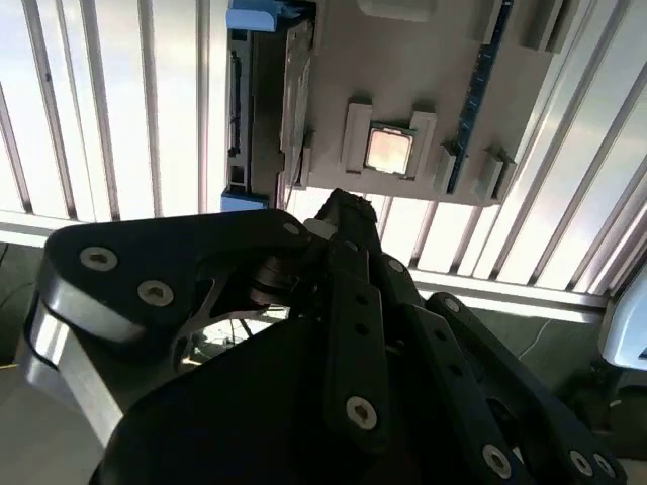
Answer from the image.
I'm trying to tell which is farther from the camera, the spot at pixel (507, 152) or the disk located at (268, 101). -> It would be the spot at pixel (507, 152).
